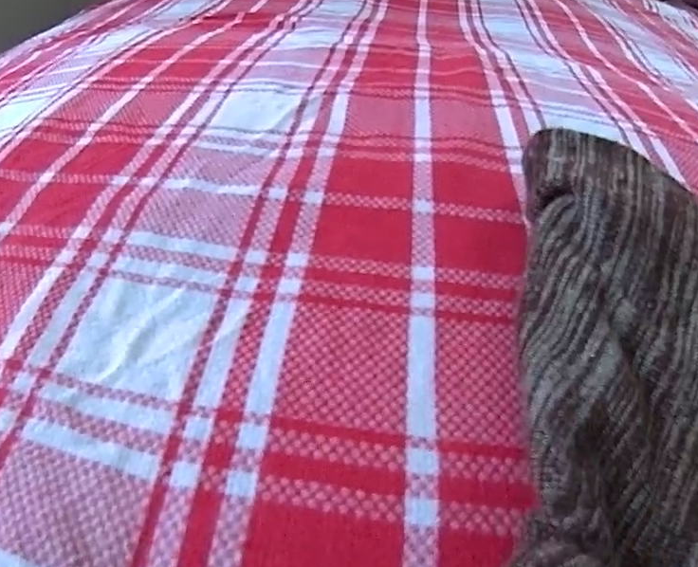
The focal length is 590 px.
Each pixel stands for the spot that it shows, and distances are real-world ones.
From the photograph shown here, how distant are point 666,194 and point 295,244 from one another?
12.5 centimetres

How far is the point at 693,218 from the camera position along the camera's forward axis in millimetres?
171

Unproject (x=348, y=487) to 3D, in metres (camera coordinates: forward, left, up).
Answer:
(0.119, 0.000, -0.044)

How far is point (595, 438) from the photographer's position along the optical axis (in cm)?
11.1

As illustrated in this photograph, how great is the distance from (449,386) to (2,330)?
134 mm

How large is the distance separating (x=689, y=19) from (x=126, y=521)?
1.109 meters

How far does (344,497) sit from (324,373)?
1.47 inches

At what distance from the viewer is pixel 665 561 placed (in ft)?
0.308

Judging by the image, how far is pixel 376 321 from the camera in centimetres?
16.2

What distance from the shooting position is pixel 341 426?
13.3 centimetres

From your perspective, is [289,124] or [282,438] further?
[289,124]

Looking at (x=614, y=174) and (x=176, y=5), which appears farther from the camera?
(x=176, y=5)

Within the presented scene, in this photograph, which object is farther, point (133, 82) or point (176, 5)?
point (176, 5)

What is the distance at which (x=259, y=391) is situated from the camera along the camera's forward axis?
5.58 inches

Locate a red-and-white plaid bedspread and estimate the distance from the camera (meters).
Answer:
(164, 350), 0.152 meters

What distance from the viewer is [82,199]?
0.216 meters

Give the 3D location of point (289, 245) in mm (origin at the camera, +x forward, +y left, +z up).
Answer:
(192, 19, 13)

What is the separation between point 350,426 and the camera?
5.24 inches
